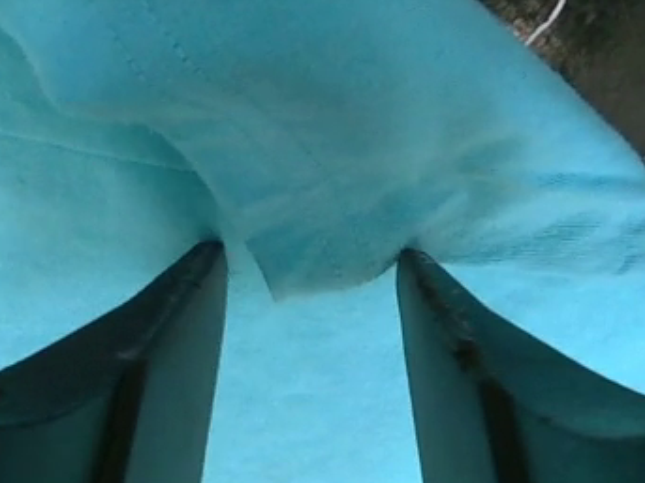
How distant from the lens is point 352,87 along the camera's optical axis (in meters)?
0.12

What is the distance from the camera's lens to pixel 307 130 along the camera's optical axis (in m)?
0.13

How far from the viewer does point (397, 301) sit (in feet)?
0.54

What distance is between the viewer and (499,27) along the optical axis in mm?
124

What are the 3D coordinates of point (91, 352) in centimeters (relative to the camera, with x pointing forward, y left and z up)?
(8.9, 2.8, -1.3)

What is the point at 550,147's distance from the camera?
0.13 meters

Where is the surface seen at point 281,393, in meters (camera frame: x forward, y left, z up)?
(0.181, 0.010, -0.036)

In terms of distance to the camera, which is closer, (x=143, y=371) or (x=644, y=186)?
(x=143, y=371)

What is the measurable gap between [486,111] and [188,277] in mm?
59

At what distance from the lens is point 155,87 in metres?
0.12

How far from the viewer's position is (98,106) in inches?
4.59

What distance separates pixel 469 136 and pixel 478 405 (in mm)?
61

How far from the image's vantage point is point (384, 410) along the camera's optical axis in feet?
0.63

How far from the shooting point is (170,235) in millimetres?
144

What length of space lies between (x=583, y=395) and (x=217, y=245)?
0.269 feet

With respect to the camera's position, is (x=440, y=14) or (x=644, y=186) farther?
(x=644, y=186)

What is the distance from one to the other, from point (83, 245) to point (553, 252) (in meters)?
0.10

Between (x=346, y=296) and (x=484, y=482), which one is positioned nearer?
(x=484, y=482)

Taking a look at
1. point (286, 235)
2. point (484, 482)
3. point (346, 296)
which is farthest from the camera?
point (346, 296)

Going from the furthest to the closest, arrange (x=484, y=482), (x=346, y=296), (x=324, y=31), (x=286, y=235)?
(x=346, y=296) > (x=286, y=235) > (x=324, y=31) > (x=484, y=482)

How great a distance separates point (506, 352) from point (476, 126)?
5.1cm

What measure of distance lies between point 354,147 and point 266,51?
0.03 metres

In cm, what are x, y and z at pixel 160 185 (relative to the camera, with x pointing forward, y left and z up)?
(13.7, 3.0, 1.1)
